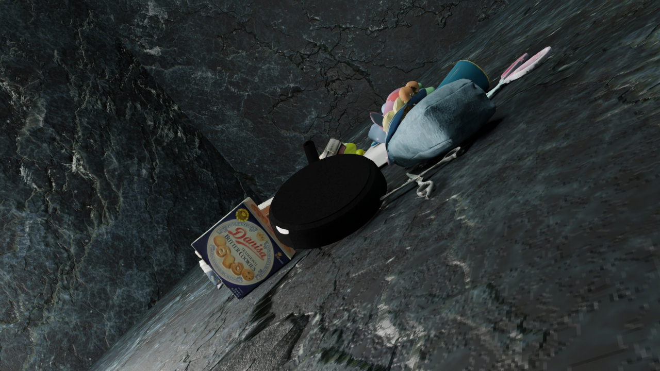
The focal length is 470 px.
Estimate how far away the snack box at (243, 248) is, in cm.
91.6
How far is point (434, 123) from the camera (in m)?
0.654
